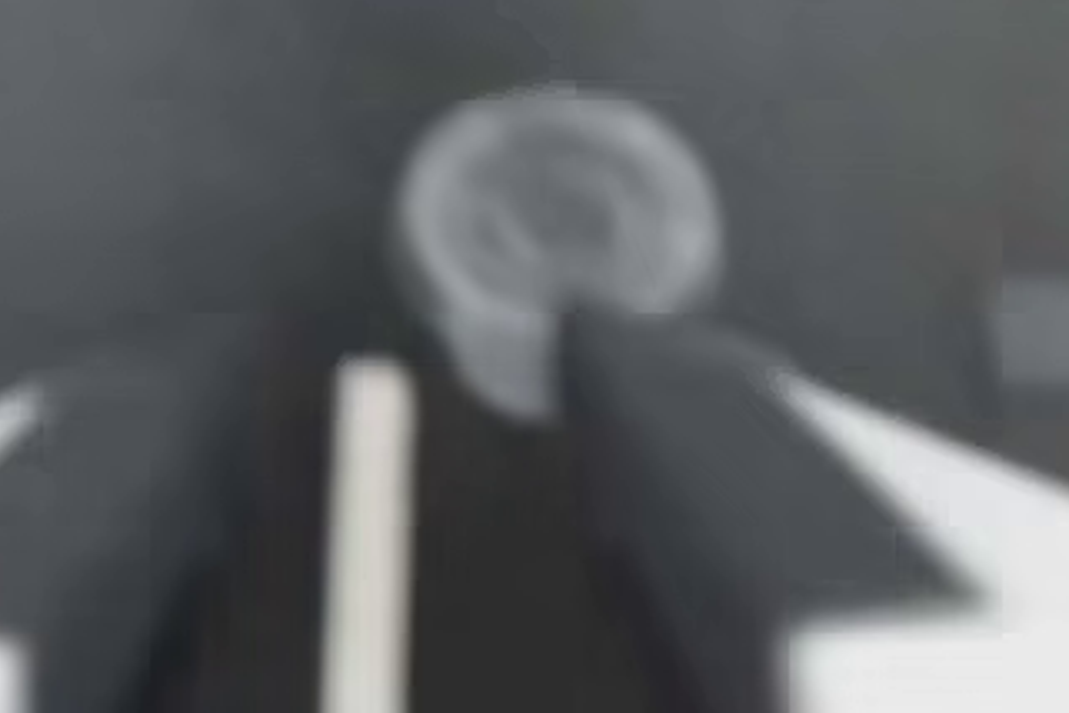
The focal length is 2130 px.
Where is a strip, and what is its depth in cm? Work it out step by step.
Pixel: (367, 661)
Opposite edges: (321, 686), (407, 689)
Apparent size = √((407 - 321)² + (689 - 686)²) = 86 px
True size ≈ 1.2 cm
Distance from the camera = focal length × true size / apparent size = 2130 × 1.2 / 86 = 29.7 cm
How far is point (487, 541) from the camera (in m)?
0.31
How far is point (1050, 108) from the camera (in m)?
0.36
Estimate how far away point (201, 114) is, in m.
0.35
